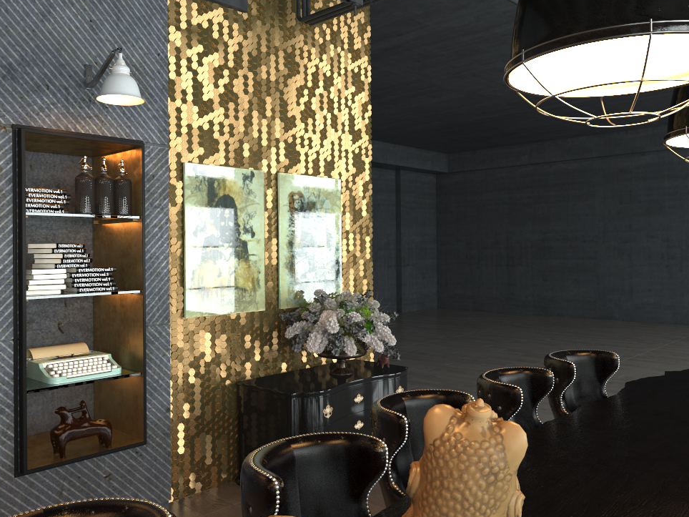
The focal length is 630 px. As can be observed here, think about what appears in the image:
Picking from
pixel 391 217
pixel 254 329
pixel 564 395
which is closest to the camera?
pixel 564 395

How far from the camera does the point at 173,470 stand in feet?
14.2

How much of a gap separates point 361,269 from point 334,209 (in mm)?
641

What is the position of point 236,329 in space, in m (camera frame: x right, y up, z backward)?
(-0.80, -0.52, -4.70)

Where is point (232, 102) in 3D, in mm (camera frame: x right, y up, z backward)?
(-828, 1154, -4663)

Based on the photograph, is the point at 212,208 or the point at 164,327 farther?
the point at 212,208

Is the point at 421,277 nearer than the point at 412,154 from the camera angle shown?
No

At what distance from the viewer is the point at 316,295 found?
5.02 m

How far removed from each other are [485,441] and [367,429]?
12.8 feet

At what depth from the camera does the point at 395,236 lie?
17.0 metres

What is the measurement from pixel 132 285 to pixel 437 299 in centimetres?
1484

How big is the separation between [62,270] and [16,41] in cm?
124

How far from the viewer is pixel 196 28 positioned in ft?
14.5

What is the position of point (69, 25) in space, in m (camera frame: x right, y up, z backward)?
(-1.54, 1.31, -3.51)

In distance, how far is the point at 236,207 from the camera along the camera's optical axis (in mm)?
4664

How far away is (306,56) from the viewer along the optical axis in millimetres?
5224

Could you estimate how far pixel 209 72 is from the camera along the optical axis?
4.52 metres

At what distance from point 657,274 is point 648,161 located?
2515 mm

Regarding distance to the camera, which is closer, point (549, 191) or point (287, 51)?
point (287, 51)

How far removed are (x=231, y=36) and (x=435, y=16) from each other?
10.9ft

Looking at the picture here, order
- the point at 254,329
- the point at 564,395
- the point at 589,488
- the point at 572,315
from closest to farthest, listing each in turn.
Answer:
the point at 589,488, the point at 564,395, the point at 254,329, the point at 572,315

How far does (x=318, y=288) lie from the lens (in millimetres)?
5287

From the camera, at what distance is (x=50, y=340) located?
13.2 ft
